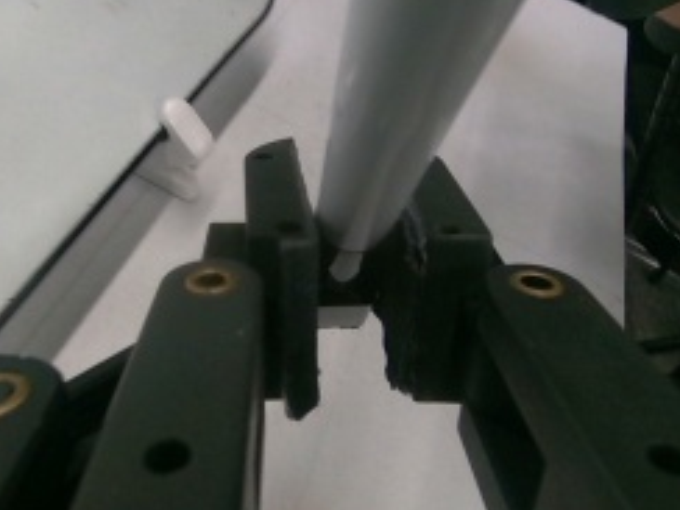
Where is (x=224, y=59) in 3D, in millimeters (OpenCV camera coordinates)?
(-44, -74, 227)

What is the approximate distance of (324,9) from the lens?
1.076ft

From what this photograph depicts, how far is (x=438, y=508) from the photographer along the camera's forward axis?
192 millimetres

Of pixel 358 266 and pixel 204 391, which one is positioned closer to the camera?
pixel 204 391

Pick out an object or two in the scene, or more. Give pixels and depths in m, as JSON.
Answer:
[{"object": "white marker", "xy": [419, 71], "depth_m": 0.057}]

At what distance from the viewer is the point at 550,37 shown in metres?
0.419

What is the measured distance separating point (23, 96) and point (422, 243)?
0.404ft

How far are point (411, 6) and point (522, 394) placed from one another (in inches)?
1.75

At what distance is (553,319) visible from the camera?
0.247 ft

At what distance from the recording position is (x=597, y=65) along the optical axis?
42.0cm

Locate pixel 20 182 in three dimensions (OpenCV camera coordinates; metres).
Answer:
(-0.082, -0.019, 0.150)

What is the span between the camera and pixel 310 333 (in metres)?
0.091

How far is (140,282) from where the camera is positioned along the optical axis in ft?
0.643

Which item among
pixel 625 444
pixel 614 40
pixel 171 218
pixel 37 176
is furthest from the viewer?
pixel 614 40

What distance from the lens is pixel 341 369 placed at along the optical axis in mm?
206

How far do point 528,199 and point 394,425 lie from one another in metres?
0.153

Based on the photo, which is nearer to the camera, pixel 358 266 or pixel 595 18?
pixel 358 266

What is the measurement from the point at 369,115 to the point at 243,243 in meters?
0.039
